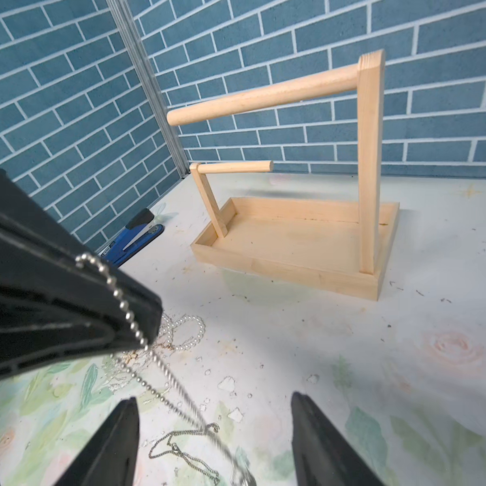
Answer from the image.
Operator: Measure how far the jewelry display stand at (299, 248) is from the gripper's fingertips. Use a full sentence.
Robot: The distance separating the jewelry display stand at (299, 248) from the fingertips is 15.7 in.
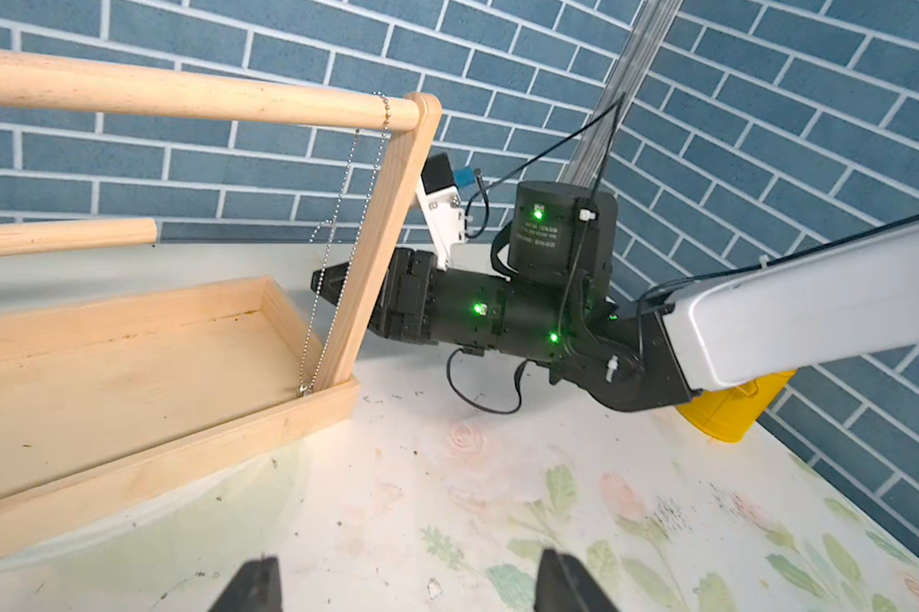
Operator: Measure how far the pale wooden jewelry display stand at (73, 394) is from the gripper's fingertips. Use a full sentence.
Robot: The distance separating the pale wooden jewelry display stand at (73, 394) from the fingertips is 14.3 in.
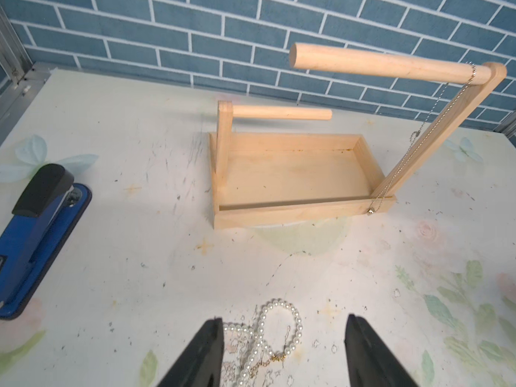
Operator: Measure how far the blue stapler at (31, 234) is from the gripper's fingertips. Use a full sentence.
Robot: The distance separating the blue stapler at (31, 234) from the fingertips is 12.4 in.
